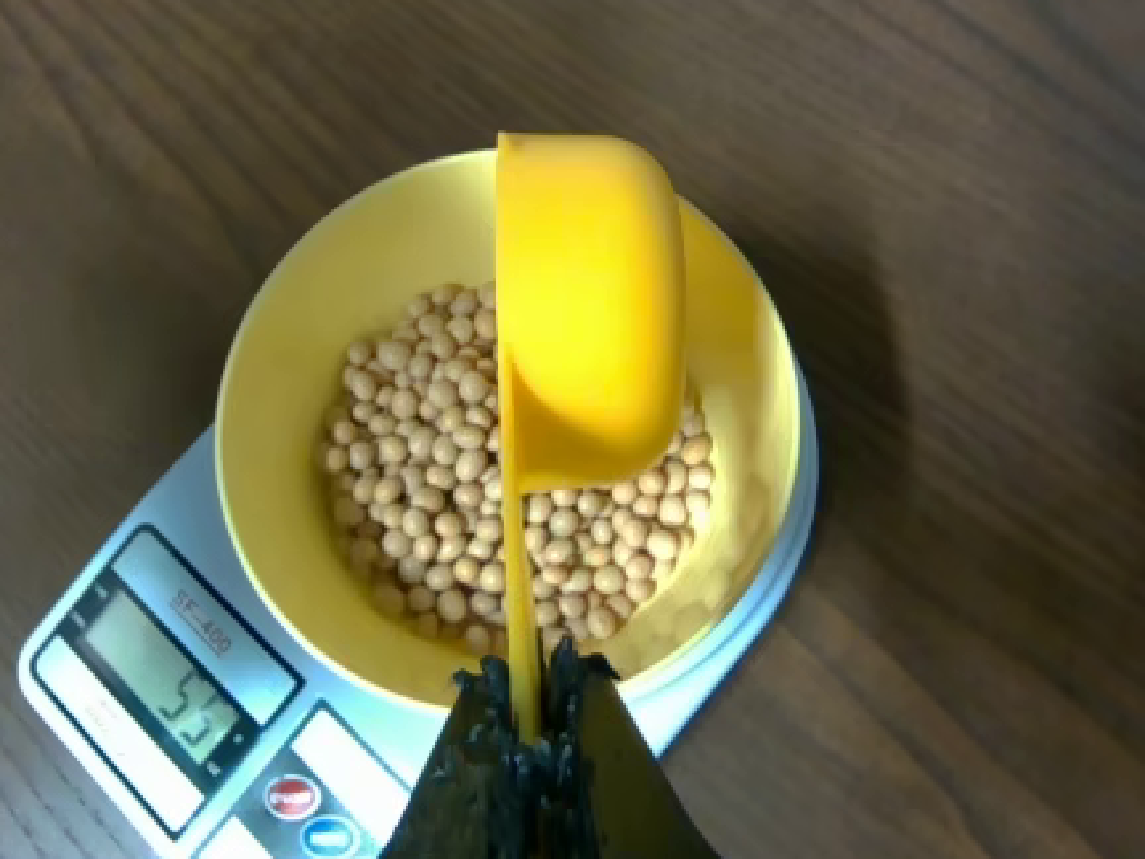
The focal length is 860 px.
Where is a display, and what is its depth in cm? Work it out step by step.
Position in the image: (192, 711)
Endpoints: (102, 613), (218, 742)
Apparent span = sqrt((218 - 102)^2 + (742 - 613)^2) = 173 px
Physical span: about 5.0 cm
Depth = focal length * physical span / apparent span = 860 * 5.0 / 173 = 24.9 cm
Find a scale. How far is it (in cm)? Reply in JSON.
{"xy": [250, 756], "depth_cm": 22.6}
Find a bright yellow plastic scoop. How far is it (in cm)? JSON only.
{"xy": [587, 202], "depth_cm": 12.3}
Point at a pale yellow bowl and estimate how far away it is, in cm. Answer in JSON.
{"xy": [404, 239], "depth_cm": 20.4}
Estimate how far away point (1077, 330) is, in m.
0.25
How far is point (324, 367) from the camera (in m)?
0.21
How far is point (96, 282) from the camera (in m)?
0.29
